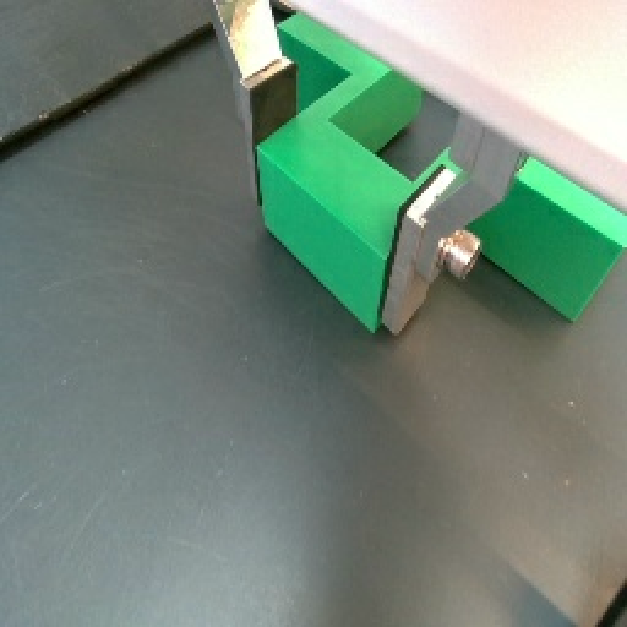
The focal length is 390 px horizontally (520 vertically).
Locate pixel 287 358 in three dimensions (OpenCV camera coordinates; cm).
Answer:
(-0.6, 1.1, 13.5)

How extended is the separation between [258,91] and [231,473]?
10.4 centimetres

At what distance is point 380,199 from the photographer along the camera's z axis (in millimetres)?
140

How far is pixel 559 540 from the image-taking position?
104mm

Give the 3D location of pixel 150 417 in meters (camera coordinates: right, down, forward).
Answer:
(-0.051, 0.025, 0.124)

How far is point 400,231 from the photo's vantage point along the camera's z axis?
11.9 centimetres

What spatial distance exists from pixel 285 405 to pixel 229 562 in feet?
0.127

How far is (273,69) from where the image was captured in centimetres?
14.7

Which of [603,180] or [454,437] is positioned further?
[454,437]

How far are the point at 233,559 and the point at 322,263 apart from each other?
0.084 meters

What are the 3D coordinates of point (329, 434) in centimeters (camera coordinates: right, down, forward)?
(0.7, 2.8, 12.0)

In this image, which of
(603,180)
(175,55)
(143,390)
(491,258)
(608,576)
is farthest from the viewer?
(175,55)

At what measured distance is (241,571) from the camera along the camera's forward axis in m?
0.102

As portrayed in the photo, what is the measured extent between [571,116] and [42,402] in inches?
6.02

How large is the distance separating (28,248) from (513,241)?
0.205 meters

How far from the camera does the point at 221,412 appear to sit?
125 millimetres

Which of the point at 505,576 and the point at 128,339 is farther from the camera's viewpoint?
the point at 128,339

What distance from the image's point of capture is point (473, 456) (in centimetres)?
11.6

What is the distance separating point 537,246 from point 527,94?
0.344ft

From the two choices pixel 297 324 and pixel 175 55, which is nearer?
pixel 297 324

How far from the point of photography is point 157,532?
0.350 ft

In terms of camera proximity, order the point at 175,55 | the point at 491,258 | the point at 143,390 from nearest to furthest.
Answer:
the point at 143,390, the point at 491,258, the point at 175,55

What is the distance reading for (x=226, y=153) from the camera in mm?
197
